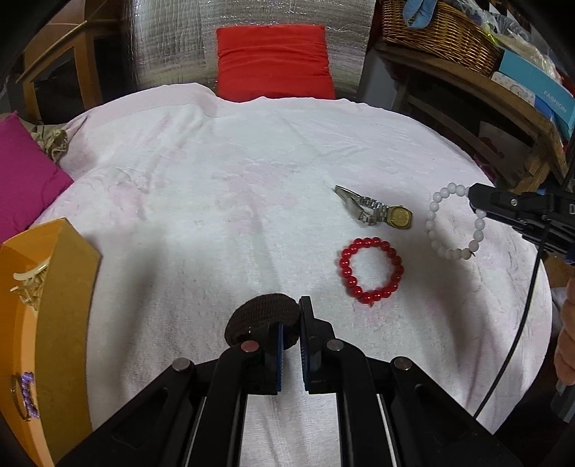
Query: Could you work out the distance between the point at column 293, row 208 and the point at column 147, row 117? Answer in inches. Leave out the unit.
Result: 16.3
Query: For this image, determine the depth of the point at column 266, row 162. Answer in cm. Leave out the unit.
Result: 26.7
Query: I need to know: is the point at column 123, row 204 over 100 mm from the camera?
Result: Yes.
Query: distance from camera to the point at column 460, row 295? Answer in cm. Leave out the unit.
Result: 16.8
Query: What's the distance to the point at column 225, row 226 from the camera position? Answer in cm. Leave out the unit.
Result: 20.1
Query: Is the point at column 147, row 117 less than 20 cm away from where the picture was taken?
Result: No.
